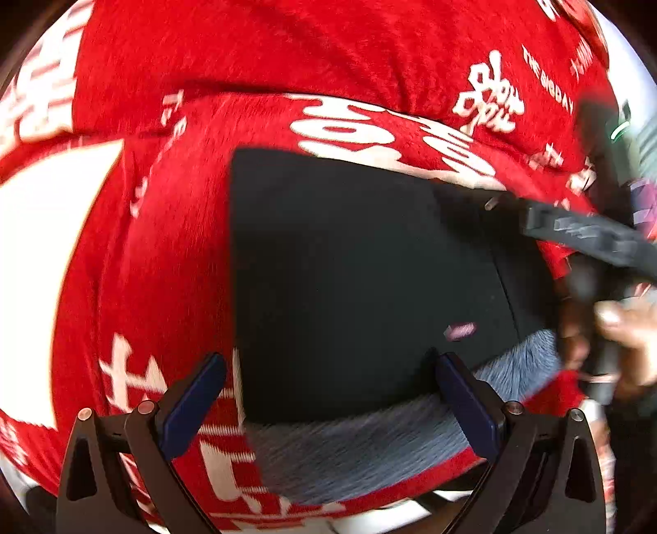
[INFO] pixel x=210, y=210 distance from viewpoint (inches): 8.0
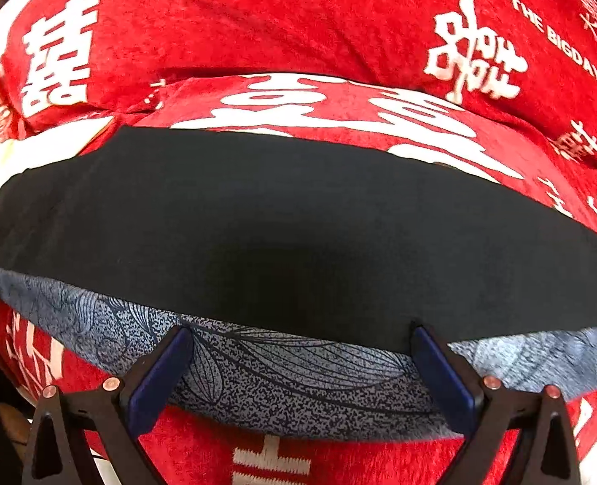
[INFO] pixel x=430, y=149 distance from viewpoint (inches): 8.5
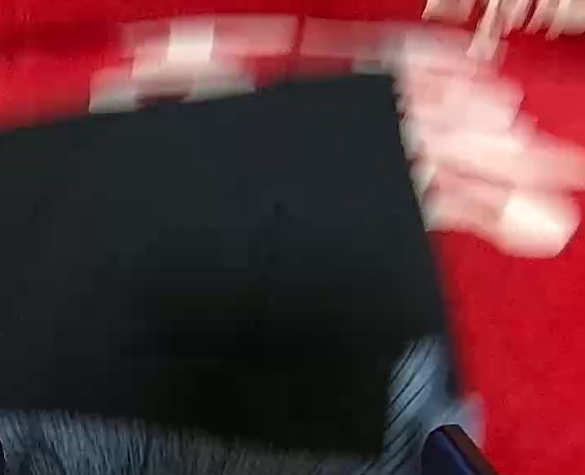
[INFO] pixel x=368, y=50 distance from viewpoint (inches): 17.4
